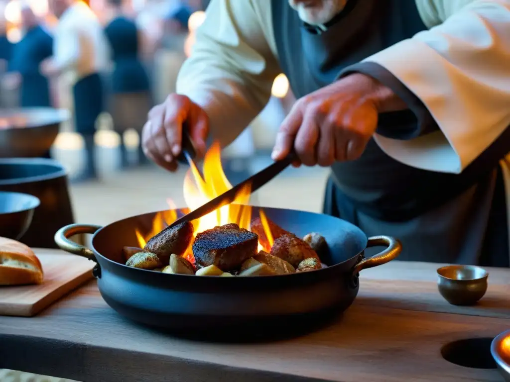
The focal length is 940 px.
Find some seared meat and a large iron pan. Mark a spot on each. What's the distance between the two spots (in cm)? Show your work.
Seared meat: pixel (224, 247), depth ≈ 121.2 cm
Large iron pan: pixel (231, 293), depth ≈ 114.8 cm
Offset in the image plane ≈ 5.4 cm
Depth offset = 121.2 - 114.8 = 6.4 cm
Straight-line distance = sqrt(offset in the image plane^2 + depth offset^2) = sqrt(5.4^2 + 6.4^2) = 8.4 cm
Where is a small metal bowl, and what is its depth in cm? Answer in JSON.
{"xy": [462, 283], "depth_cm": 129.5}
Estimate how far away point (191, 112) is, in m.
1.640
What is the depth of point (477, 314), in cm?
127.4
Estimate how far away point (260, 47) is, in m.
1.906
